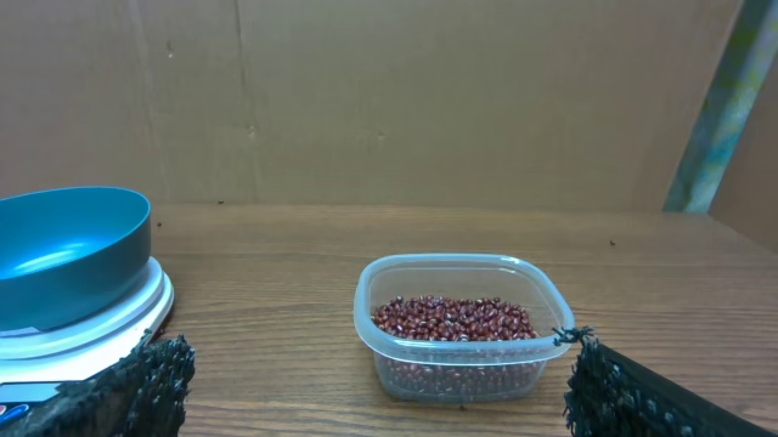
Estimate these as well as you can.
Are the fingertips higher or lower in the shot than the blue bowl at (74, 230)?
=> In the shot, the fingertips appear lower than the blue bowl at (74, 230).
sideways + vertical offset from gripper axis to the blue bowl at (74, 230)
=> Move the gripper 0.316 m left and 0.106 m down.
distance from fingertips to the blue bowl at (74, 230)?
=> 0.436 m, roughly.
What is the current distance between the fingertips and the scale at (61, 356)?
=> 0.330 m away.
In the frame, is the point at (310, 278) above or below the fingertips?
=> In the frame, the point at (310, 278) is above the fingertips.
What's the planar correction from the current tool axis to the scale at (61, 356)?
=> The sideways and vertical offset from the gripper's axis to the scale at (61, 356) is 0.249 m left and 0.151 m down.
